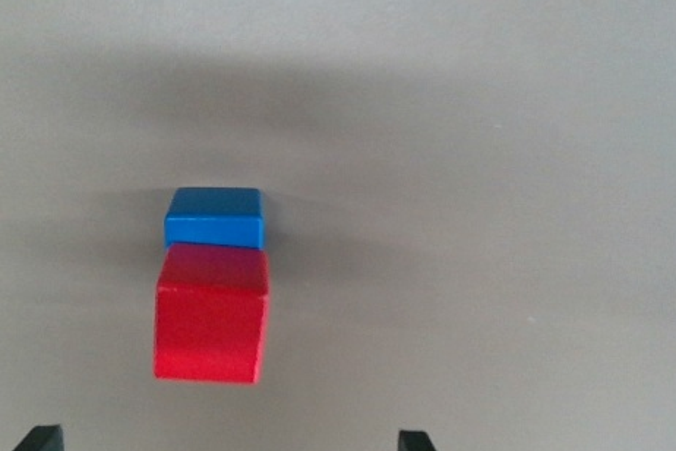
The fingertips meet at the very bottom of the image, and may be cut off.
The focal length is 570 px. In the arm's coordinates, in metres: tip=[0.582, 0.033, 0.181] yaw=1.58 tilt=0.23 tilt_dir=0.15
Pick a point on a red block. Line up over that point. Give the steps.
Red block: pixel (212, 292)
Going straight down, the gripper lands at: (238, 301)
Offset right in the picture ≈ -0.011 m
Offset up in the picture ≈ 0.004 m
Picture right, in the arm's axes = (cos(yaw), sin(yaw)) = (cos(1.58), sin(1.58)) = (-0.009, 1.000)
Picture up, in the arm's axes = (-sin(yaw), cos(yaw)) = (-1.000, -0.009)
Move = offset right * picture right + offset up * picture up = -0.011 * (-0.009, 1.000) + 0.004 * (-1.000, -0.009) = (-0.004, -0.011) m
New position = tip + move = (0.582, 0.033) + (-0.004, -0.011) = (0.578, 0.022) m
Length of the move = sqrt((-0.004)^2 + (-0.011)^2) = 0.012 m
Lined up already (within 0.02 m)? 0.012 < 0.02, so yes
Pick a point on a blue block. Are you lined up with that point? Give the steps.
Blue block: pixel (205, 214)
Going straight down, the gripper lands at: (238, 301)
Offset right in the picture ≈ -0.017 m
Offset up in the picture ≈ 0.022 m
Picture right, in the arm's axes = (cos(yaw), sin(yaw)) = (cos(1.58), sin(1.58)) = (-0.009, 1.000)
Picture up, in the arm's axes = (-sin(yaw), cos(yaw)) = (-1.000, -0.009)
Move = offset right * picture right + offset up * picture up = -0.017 * (-0.009, 1.000) + 0.022 * (-1.000, -0.009) = (-0.022, -0.017) m
New position = tip + move = (0.582, 0.033) + (-0.022, -0.017) = (0.560, 0.016) m
Length of the move = sqrt((-0.022)^2 + (-0.017)^2) = 0.028 m
Lined up (within 0.02 m)? 0.028 >= 0.02, so no
